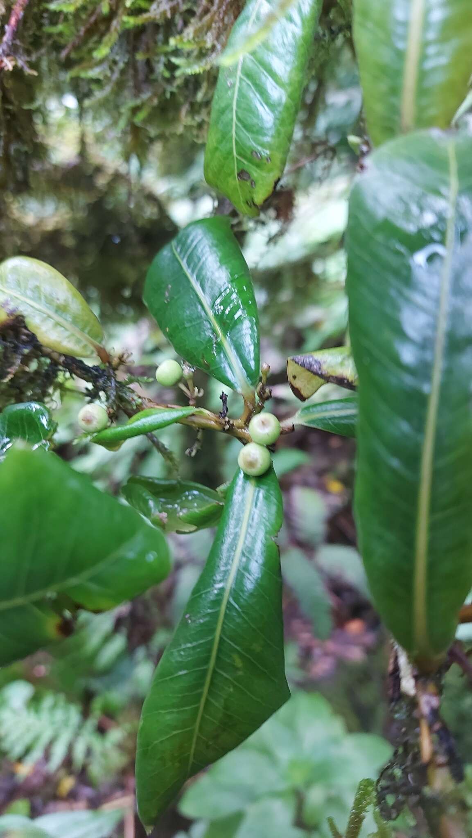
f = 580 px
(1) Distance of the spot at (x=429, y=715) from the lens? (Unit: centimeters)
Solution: About 13.9 cm.
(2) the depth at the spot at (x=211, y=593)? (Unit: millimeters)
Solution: It's about 165 mm away.
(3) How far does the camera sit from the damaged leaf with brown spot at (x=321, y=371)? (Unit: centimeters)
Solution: About 16.9 cm from the camera.
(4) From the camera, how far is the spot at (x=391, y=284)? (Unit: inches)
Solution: I'd say 4.8 in.
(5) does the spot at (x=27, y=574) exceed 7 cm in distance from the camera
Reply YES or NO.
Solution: YES.
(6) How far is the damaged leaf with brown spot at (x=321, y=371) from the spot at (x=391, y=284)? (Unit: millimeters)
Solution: approx 49 mm
